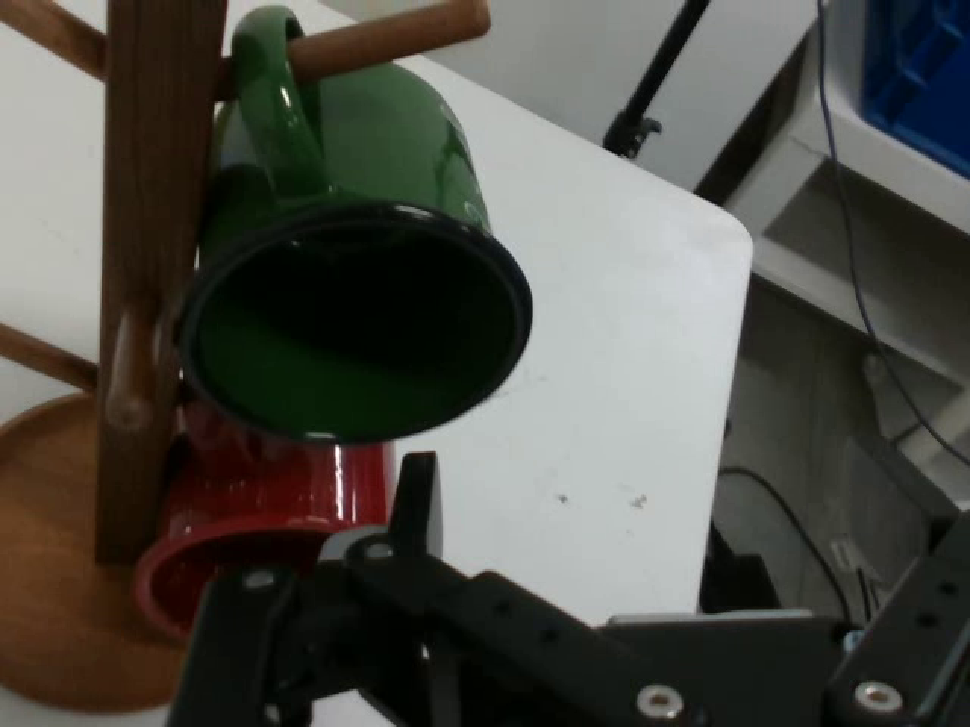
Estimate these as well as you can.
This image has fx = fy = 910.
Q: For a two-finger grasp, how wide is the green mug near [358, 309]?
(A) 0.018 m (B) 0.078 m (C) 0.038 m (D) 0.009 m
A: (B) 0.078 m
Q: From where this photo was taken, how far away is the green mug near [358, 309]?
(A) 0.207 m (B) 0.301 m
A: (B) 0.301 m
